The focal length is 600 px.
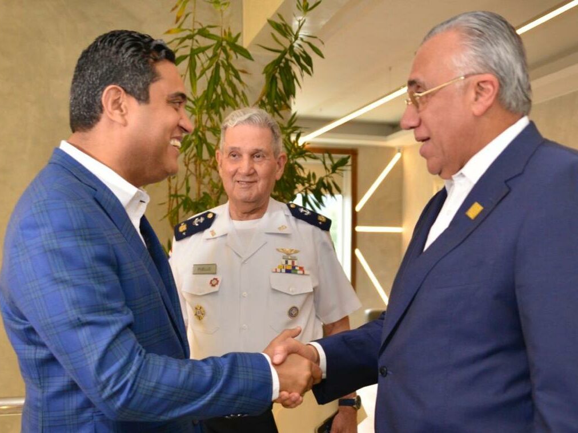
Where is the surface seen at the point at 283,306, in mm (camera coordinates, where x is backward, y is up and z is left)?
(-2300, -346, 21)

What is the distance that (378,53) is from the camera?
7208 millimetres

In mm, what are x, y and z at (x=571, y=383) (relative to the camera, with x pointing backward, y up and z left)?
(-995, -280, -472)

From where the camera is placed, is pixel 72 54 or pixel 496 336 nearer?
pixel 496 336

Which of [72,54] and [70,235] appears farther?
[72,54]

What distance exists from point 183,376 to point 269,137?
4.28ft

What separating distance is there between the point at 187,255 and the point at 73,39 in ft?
7.15

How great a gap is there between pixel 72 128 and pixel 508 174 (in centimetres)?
98

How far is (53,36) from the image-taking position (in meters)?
3.86

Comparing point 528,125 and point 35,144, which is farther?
point 35,144

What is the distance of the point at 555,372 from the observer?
1.00 metres

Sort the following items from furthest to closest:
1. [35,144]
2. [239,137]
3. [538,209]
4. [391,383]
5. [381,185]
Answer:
1. [381,185]
2. [35,144]
3. [239,137]
4. [391,383]
5. [538,209]

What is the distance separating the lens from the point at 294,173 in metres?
3.60

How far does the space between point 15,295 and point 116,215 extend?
27cm

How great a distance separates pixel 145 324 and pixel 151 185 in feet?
9.02

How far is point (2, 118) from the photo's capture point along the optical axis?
3805mm

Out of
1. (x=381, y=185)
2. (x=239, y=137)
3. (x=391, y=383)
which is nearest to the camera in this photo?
(x=391, y=383)

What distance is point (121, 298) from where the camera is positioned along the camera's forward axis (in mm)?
1199

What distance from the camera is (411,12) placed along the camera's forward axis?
575 centimetres

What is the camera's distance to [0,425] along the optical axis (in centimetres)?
386

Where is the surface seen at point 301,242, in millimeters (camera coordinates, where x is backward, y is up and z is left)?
(-2425, -104, -52)

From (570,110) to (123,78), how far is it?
7536 millimetres

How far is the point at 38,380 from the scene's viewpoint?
3.98 ft
